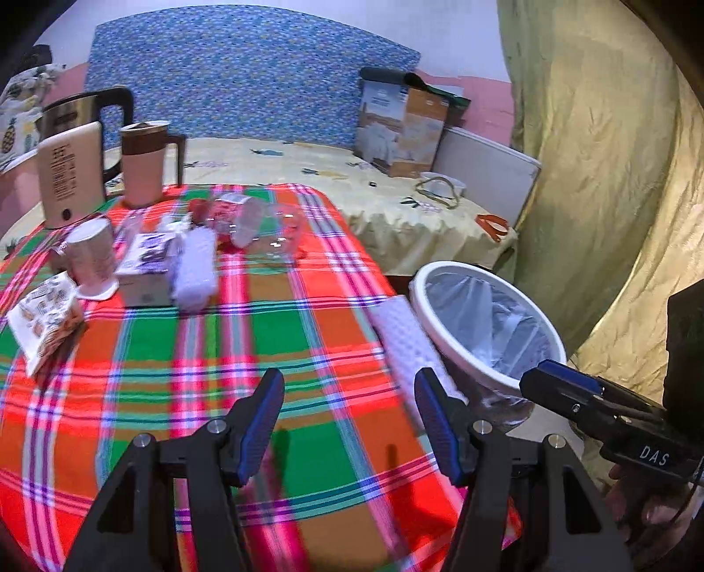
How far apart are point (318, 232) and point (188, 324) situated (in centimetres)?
22.3

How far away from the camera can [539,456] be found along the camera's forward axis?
2.39 inches

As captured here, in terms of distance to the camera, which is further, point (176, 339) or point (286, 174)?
point (286, 174)

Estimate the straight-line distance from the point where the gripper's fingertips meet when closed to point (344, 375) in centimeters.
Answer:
6.5

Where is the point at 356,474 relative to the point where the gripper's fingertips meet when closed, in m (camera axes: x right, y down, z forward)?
(0.005, 0.066, 0.007)

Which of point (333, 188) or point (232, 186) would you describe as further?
point (333, 188)

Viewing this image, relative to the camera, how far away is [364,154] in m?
1.364

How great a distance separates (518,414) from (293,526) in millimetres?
254

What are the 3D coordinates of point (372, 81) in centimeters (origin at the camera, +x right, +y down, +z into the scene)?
(12.9, -119.2, 109.2)

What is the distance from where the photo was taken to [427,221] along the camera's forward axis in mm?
772

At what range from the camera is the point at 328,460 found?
14.0cm

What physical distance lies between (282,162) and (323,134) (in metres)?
0.551

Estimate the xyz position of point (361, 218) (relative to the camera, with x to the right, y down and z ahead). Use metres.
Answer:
(0.033, -0.220, 0.683)

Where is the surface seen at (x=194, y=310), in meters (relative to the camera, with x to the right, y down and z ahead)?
(-0.126, 0.006, 0.197)

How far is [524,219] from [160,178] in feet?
4.148

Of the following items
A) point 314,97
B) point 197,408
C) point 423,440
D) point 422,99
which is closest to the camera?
point 197,408

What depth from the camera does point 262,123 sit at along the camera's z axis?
116.4 centimetres

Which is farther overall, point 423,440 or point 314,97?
point 314,97

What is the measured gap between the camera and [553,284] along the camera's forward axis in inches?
32.82

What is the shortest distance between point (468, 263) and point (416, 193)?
0.362 meters

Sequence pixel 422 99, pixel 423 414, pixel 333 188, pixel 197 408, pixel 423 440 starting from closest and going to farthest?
pixel 423 414 → pixel 197 408 → pixel 423 440 → pixel 333 188 → pixel 422 99

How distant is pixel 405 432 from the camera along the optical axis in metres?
0.167

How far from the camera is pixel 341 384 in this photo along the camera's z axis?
0.612ft

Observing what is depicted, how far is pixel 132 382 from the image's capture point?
0.136m

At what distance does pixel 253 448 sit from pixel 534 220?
122.1 cm

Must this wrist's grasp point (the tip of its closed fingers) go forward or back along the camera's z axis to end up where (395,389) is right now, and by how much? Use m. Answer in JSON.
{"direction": "forward", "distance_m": 0.063}

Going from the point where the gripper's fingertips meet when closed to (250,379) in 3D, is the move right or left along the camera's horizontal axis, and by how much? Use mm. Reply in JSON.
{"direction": "left", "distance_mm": 66}
